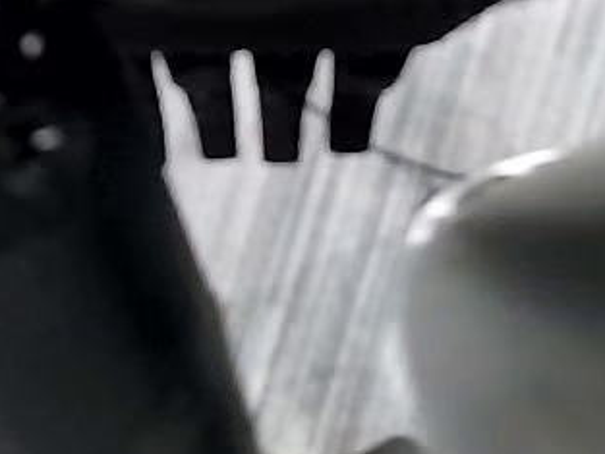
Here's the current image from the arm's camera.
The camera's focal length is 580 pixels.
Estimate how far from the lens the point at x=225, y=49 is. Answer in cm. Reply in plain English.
Depth: 7.6 centimeters.
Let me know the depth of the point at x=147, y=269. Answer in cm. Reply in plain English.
Looks like 7.2 centimeters.
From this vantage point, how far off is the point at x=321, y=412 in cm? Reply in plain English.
Depth: 61.1 centimeters.
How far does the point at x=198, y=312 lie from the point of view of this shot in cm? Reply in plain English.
About 8.3 centimeters.
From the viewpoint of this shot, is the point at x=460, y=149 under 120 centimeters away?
yes
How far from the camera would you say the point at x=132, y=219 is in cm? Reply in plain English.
About 6.9 centimeters.
